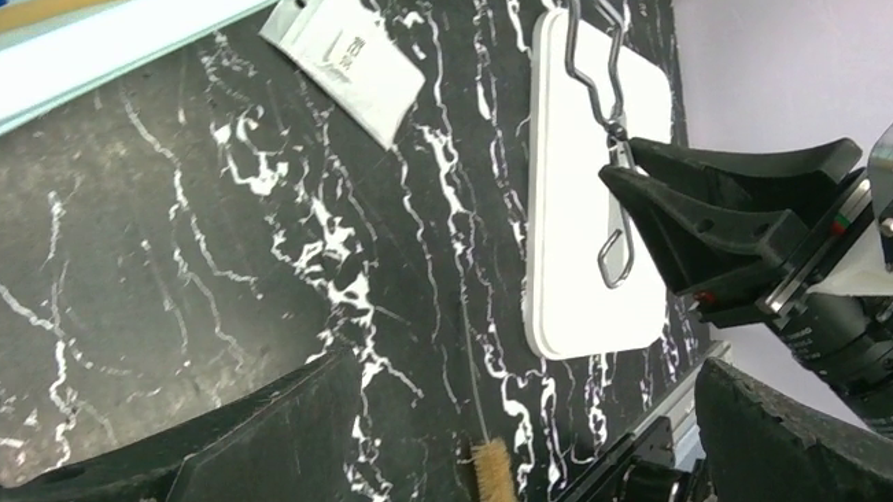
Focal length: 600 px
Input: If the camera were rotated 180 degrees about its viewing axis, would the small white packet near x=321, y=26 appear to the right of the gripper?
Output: yes
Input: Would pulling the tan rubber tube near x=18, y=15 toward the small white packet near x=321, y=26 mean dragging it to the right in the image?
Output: yes
